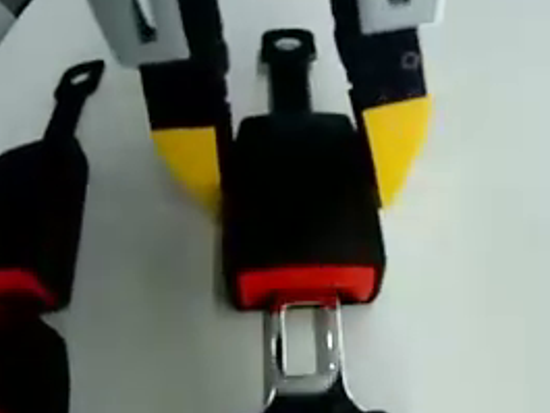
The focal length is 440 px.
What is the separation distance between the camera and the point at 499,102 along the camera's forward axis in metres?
0.203

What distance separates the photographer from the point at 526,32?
24.6cm

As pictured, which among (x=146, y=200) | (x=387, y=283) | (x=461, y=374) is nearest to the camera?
(x=461, y=374)

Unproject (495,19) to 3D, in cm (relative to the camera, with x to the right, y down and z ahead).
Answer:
(14.5, -13.2, 25.2)

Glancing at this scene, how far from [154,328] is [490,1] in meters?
0.304

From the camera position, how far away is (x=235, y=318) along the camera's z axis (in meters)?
0.147

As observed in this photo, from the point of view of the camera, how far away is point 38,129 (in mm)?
214

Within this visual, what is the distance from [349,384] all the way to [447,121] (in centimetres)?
13.2

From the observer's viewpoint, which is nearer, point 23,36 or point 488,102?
point 488,102

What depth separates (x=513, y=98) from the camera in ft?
0.673

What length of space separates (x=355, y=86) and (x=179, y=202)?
0.088m

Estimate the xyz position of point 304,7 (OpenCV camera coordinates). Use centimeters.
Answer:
(1.7, -12.8, 26.0)

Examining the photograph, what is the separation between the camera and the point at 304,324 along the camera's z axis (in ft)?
0.472

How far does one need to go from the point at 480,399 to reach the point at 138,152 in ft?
0.569

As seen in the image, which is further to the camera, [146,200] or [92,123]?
[92,123]

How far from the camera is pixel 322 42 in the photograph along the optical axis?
0.234m

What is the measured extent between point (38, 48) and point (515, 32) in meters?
0.324

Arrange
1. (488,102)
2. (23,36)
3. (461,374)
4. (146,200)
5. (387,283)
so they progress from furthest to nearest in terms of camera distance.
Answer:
(23,36) → (488,102) → (146,200) → (387,283) → (461,374)

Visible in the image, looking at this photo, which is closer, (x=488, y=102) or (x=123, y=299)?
(x=123, y=299)

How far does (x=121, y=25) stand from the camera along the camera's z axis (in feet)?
0.375

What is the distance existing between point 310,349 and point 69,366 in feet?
0.287

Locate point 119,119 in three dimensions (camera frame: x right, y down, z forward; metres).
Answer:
(-0.078, -0.045, 0.210)

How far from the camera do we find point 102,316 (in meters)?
0.150
